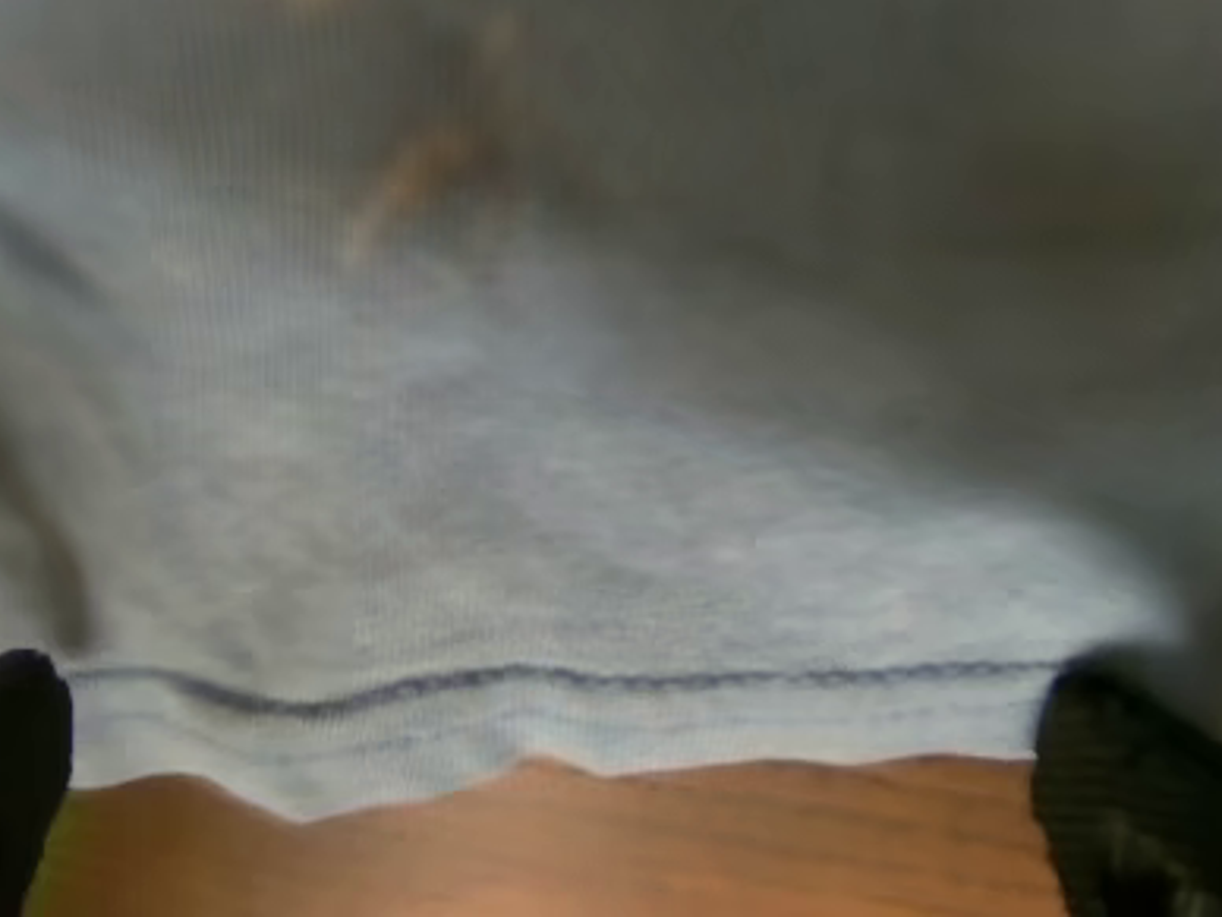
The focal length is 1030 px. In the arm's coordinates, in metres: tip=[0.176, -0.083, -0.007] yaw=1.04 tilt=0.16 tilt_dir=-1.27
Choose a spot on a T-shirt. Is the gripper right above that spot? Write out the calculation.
T-shirt: pixel (599, 275)
Spot straight below the gripper: (557, 659)
Gap right in the image ≈ 0.003 m
Gap up in the image ≈ 0.044 m
Image right, in the arm's axes = (cos(yaw), sin(yaw)) = (cos(1.04), sin(1.04)) = (0.506, 0.862)
Image up, in the arm's axes = (-sin(yaw), cos(yaw)) = (-0.862, 0.506)
Move = gap right * image right + gap up * image up = 0.003 * (0.506, 0.862) + 0.044 * (-0.862, 0.506) = (-0.036, 0.025) m
Goal = tip + move = (0.176, -0.083) + (-0.036, 0.025) = (0.140, -0.058) m
Length of the move = sqrt((-0.036)^2 + 0.025^2) = 0.044 m
Lined up (within 0.02 m)? 0.044 >= 0.02, so no
